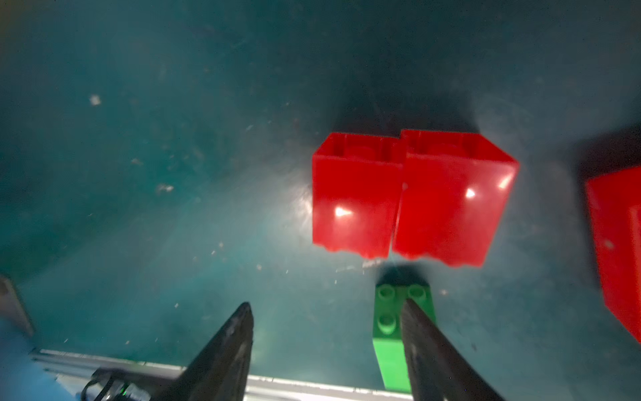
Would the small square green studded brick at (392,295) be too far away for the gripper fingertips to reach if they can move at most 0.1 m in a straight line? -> Nope
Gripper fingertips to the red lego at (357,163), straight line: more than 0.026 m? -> Yep
